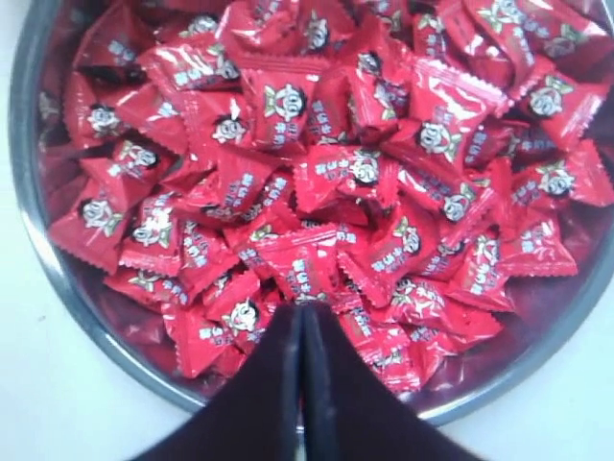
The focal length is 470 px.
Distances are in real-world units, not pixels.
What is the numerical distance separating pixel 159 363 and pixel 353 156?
0.376 feet

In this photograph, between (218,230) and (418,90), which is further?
(218,230)

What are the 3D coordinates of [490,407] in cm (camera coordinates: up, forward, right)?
(-10.1, 24.5, 9.5)

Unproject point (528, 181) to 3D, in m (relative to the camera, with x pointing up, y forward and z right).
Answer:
(0.012, 0.195, 0.091)

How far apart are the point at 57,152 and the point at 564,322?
8.29 inches

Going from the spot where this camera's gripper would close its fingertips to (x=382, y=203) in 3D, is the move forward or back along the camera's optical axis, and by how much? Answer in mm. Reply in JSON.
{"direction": "forward", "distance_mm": 63}

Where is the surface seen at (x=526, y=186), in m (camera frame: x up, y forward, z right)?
(0.010, 0.196, 0.091)

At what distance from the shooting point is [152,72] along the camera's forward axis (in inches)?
6.91

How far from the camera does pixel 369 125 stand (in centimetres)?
16.8

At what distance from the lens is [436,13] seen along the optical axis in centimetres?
17.6

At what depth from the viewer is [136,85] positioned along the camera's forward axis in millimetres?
186

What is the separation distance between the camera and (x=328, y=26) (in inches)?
7.03

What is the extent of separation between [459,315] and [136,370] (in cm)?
13.8

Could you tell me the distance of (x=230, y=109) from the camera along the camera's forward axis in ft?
0.598

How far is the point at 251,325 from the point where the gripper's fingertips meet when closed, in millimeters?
76

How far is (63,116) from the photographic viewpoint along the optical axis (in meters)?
0.180

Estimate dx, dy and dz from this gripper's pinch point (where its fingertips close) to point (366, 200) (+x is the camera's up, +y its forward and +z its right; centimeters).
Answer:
(3.6, 6.8, 2.5)

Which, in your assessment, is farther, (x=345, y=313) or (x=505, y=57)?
(x=345, y=313)

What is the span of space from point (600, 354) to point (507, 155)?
0.120m

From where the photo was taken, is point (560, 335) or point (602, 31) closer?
point (602, 31)

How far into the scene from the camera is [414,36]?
190mm

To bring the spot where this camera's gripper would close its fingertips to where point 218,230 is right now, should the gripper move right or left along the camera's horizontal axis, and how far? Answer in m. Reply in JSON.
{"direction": "left", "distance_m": 0.037}

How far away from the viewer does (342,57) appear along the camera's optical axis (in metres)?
0.188

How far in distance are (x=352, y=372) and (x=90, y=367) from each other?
0.190 meters

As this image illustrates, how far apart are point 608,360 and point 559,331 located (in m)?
0.073
